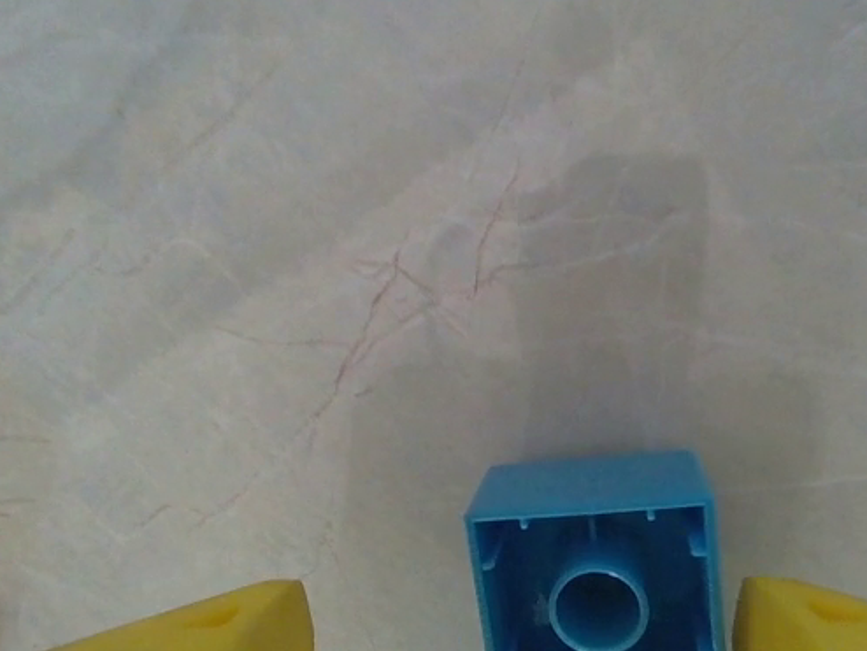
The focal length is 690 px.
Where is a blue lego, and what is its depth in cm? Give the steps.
Position in the image: (595, 618)
Edge pixels: (483, 627), (721, 610)
Size in pixels = √((721 − 483)² + (627 − 610)²) = 239 px
True size ≈ 3.1 cm
Distance = focal length × true size / size in pixels = 690 × 3.1 / 239 = 8.9 cm
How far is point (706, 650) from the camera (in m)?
0.09
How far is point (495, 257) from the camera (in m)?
0.11
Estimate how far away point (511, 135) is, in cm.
10.5
